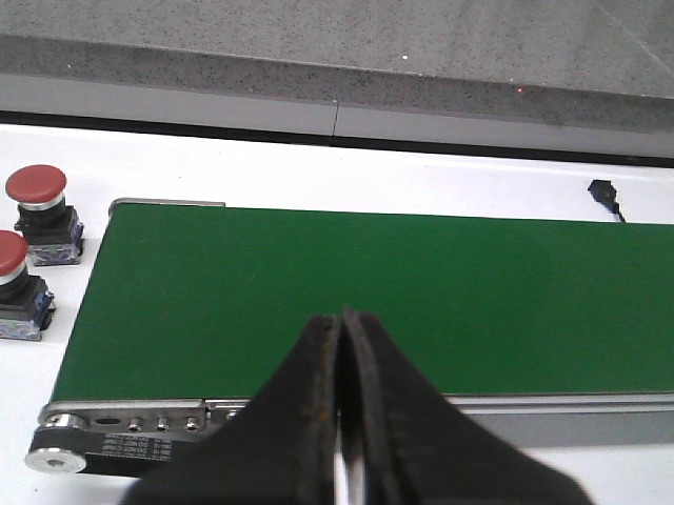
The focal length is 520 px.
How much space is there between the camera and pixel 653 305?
36.2 cm

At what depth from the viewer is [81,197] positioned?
0.46 m

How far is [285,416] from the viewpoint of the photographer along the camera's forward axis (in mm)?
71

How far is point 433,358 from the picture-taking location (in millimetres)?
309

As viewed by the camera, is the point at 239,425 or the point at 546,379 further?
the point at 546,379

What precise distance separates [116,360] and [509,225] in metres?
0.29

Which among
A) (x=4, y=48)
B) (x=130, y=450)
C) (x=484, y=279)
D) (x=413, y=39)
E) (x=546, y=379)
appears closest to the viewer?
(x=130, y=450)

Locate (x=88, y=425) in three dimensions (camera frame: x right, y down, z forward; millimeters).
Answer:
(-125, 99, 262)

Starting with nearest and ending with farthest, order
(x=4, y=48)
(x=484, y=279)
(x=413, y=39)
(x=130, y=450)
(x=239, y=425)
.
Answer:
(x=239, y=425)
(x=130, y=450)
(x=484, y=279)
(x=4, y=48)
(x=413, y=39)

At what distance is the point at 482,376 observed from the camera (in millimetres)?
304

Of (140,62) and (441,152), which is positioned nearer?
(140,62)

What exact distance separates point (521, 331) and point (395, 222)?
0.386ft

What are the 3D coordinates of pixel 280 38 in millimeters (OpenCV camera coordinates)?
(-57, -192, 521)

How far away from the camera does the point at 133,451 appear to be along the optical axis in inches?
10.17

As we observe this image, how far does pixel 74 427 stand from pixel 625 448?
34.6 centimetres

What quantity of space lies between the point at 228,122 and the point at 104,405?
0.35 meters

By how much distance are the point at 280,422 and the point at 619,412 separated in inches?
12.72

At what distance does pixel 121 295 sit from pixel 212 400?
90 millimetres

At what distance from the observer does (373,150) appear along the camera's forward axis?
57.1 cm

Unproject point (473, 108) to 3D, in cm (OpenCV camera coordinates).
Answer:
(14.1, -12.6, 54.1)

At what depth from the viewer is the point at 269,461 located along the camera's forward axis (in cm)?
6.0

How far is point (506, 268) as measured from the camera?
1.211ft

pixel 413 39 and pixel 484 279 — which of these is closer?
pixel 484 279
